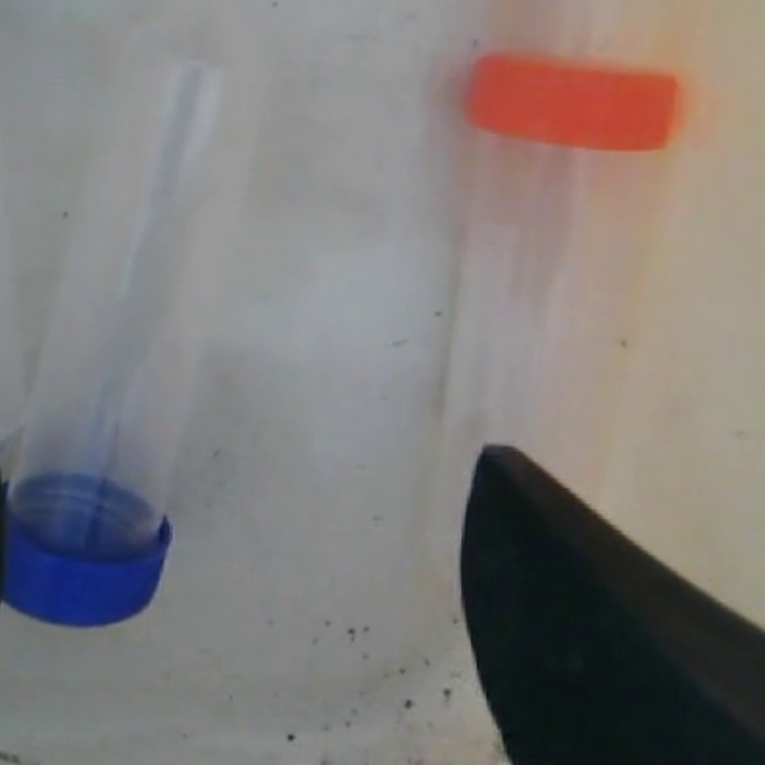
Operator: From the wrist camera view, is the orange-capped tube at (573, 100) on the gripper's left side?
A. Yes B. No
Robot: B
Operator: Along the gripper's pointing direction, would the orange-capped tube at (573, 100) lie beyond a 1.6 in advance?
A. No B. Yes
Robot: B
